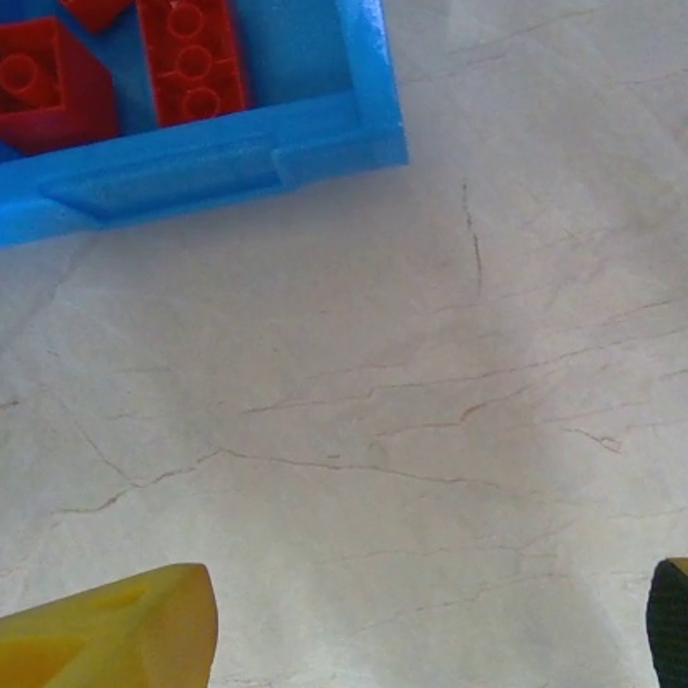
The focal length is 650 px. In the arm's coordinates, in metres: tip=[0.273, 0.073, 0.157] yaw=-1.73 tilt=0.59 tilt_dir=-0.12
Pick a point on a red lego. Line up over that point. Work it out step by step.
Red lego: pixel (38, 90)
Spot straight below the gripper: (440, 499)
Error right in the image ≈ -0.131 m
Error up in the image ≈ 0.138 m
Image right, in the arm's axes = (cos(yaw), sin(yaw)) = (cos(-1.73), sin(-1.73)) = (-0.159, -0.987)
Image up, in the arm's axes = (-sin(yaw), cos(yaw)) = (0.987, -0.159)
Move = error right × image right + error up × image up = -0.131 × (-0.159, -0.987) + 0.138 × (0.987, -0.159) = (0.157, 0.107) m
Target = tip + move = (0.273, 0.073) + (0.157, 0.107) = (0.430, 0.180) m
Distance to move = √(0.157² + 0.107²) = 0.190 m
Lined up before the move (within 0.02 m)? 0.190 ≥ 0.02, so no
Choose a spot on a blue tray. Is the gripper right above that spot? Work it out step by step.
Blue tray: pixel (324, 119)
Spot straight below the gripper: (440, 499)
Error right in the image ≈ -0.032 m
Error up in the image ≈ 0.117 m
Image right, in the arm's axes = (cos(yaw), sin(yaw)) = (cos(-1.73), sin(-1.73)) = (-0.159, -0.987)
Image up, in the arm's axes = (-sin(yaw), cos(yaw)) = (0.987, -0.159)
Move = error right × image right + error up × image up = -0.032 × (-0.159, -0.987) + 0.117 × (0.987, -0.159) = (0.121, 0.013) m
Target = tip + move = (0.273, 0.073) + (0.121, 0.013) = (0.394, 0.086) m
Distance to move = √(0.121² + 0.013²) = 0.122 m
Lined up (within 0.02 m)? 0.122 ≥ 0.02, so no
